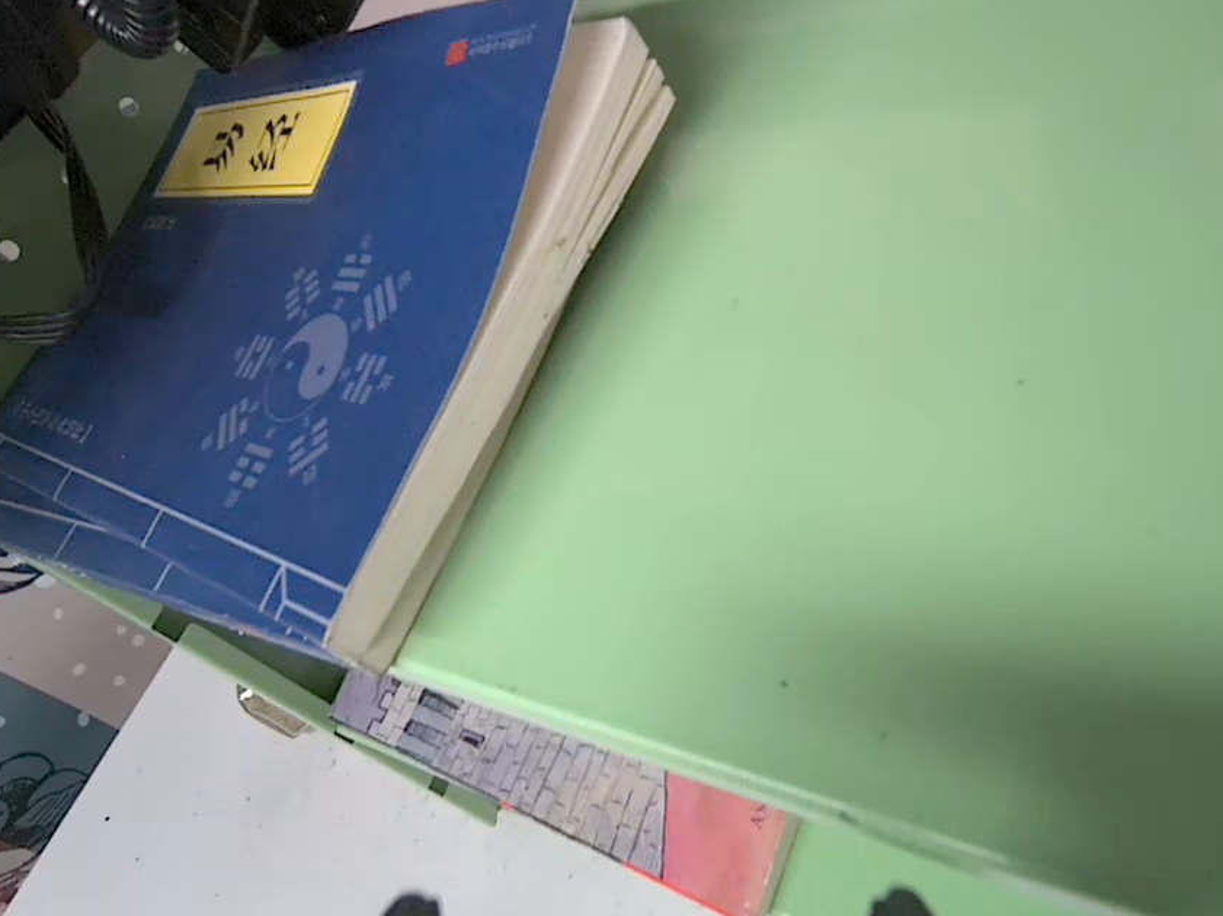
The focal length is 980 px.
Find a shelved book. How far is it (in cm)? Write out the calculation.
Position in the image: (245, 450)
Edge pixels: (160, 599), (459, 6)
Apparent size = sqrt((459 - 160)^2 + (599 - 6)^2) = 664 px
Real size: about 13.6 cm
Depth = focal length * real size / apparent size = 980 * 13.6 / 664 = 20.1 cm
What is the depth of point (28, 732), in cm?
67.8
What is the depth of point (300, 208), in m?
0.238
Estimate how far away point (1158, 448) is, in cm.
13.3
